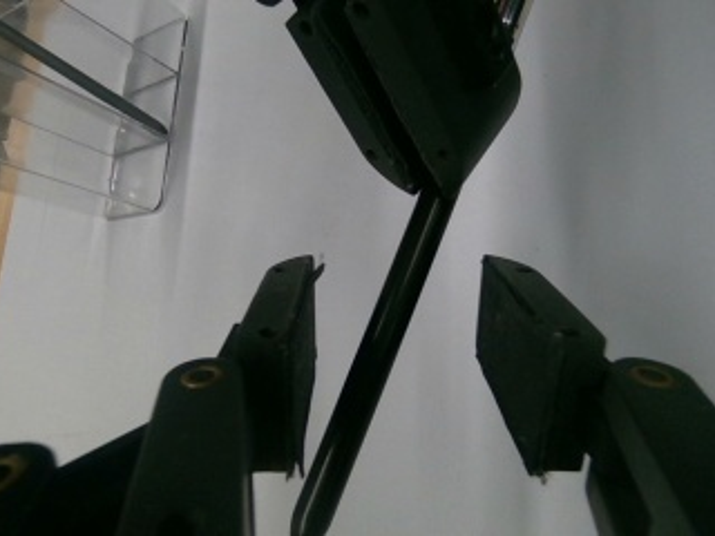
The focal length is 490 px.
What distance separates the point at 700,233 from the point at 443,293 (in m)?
0.079

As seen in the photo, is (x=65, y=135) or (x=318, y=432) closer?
(x=318, y=432)

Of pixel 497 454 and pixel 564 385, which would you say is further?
pixel 497 454

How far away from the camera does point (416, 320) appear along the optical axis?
0.181m

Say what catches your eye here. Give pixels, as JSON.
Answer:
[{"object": "clear organiser", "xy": [43, 101]}]

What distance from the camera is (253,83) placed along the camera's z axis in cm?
25.2

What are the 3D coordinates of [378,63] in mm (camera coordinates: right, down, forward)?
(3, -33, 78)

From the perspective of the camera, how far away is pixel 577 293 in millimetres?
154

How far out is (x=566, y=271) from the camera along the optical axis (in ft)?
0.513

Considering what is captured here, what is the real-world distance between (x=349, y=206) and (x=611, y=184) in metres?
0.098

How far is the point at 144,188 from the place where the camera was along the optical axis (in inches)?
10.44

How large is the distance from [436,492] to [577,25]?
168 millimetres

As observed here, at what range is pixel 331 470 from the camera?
0.281 feet

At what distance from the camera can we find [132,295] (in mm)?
275

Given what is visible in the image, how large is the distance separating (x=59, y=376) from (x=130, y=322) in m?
0.076

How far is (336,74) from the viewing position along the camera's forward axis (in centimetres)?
8.6

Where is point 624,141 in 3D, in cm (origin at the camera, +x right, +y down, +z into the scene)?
(8.4, -4.0, 15.4)

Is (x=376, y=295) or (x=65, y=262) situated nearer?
(x=376, y=295)
